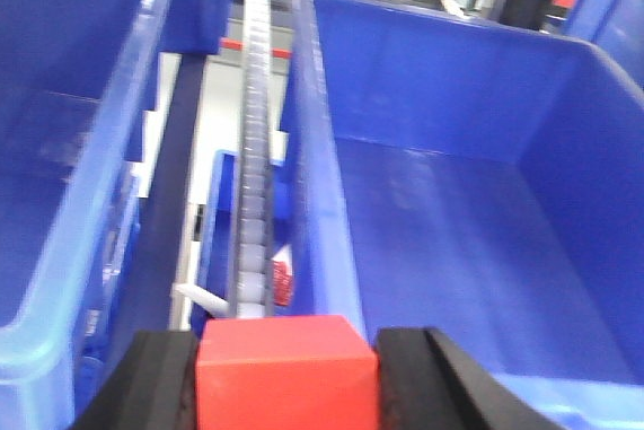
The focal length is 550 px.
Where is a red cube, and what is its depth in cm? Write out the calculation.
Location: (289, 385)
Opposite edges: (199, 412), (377, 409)
Span in pixels = sqrt((377 - 199)^2 + (412 - 409)^2) = 178 px
Physical span: about 3.2 cm
Distance = focal length * physical span / span in pixels = 550 * 3.2 / 178 = 9.9 cm
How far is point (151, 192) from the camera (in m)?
0.545
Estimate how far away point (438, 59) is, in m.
0.638
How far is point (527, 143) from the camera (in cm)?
70.9
